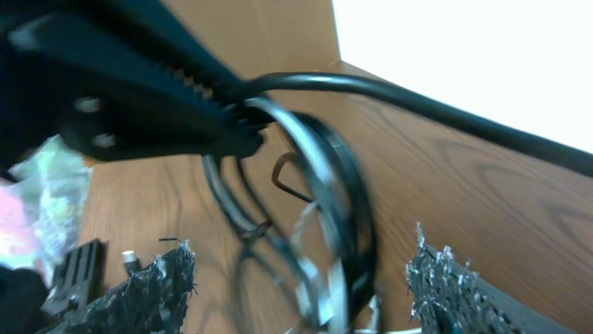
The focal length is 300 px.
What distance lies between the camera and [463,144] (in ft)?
1.758

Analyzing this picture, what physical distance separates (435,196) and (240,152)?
1.385 feet

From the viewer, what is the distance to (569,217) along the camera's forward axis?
0.385 meters

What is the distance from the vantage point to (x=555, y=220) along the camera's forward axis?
387 mm

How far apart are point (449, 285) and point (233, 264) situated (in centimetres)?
42.3

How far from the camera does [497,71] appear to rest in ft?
1.643

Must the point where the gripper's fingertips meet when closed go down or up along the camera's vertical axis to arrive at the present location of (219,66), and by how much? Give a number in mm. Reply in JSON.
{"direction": "up", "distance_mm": 74}

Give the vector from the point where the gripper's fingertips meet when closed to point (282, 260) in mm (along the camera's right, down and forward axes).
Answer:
(-17, 105, 348)

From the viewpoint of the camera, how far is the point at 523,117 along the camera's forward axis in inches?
19.45

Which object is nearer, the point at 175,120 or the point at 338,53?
the point at 175,120

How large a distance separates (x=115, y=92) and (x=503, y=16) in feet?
1.832

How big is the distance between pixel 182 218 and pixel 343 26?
0.695 meters

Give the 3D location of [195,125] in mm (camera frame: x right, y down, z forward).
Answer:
(-36, -15, 112)

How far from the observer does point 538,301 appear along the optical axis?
0.323m

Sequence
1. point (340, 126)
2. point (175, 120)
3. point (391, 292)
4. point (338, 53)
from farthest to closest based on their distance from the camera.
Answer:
point (338, 53) → point (340, 126) → point (391, 292) → point (175, 120)

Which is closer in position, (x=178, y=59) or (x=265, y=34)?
(x=178, y=59)

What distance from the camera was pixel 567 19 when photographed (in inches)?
15.18

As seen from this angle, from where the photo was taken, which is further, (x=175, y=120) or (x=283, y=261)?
(x=283, y=261)

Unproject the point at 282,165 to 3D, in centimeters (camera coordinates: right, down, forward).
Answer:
(-2.4, 0.1, 61.6)

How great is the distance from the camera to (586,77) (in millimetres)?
393

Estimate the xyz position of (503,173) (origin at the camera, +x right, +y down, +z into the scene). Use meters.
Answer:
(0.328, 0.012, 0.466)

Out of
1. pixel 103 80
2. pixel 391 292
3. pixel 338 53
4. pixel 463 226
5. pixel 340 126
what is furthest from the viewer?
pixel 338 53

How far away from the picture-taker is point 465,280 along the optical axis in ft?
0.229

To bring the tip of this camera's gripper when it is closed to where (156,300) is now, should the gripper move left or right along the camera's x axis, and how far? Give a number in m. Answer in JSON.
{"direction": "left", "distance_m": 0.035}

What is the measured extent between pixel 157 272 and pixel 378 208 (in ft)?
1.417

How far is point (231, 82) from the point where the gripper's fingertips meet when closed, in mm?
76

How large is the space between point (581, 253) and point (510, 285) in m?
0.095
